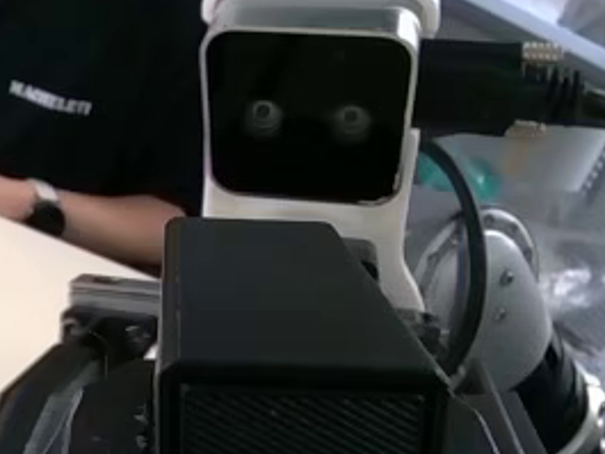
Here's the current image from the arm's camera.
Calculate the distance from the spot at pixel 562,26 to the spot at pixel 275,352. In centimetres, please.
Close to 158.5 centimetres.
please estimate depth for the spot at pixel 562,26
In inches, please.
Roughly 61.6 inches from the viewpoint.
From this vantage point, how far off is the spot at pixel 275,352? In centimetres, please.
Estimated at 7.1 centimetres.
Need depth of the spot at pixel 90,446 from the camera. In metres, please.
Roughly 0.073 metres from the viewpoint.
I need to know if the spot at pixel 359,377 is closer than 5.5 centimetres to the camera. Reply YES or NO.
NO
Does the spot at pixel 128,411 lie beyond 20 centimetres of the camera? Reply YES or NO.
NO
